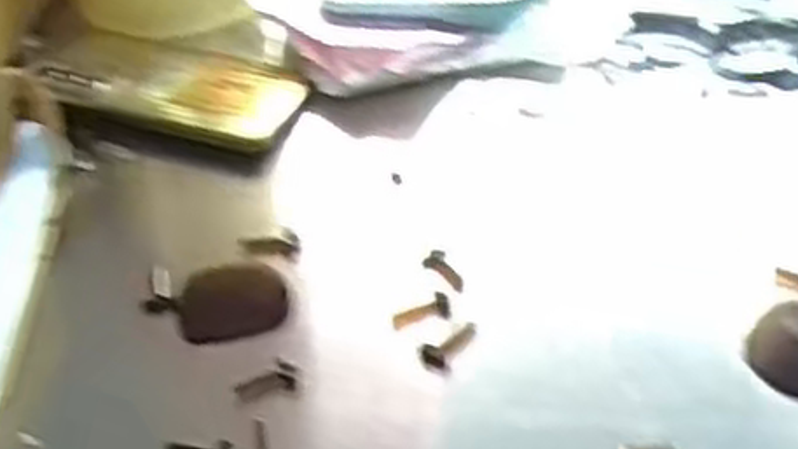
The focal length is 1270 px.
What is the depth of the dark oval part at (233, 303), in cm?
58.0
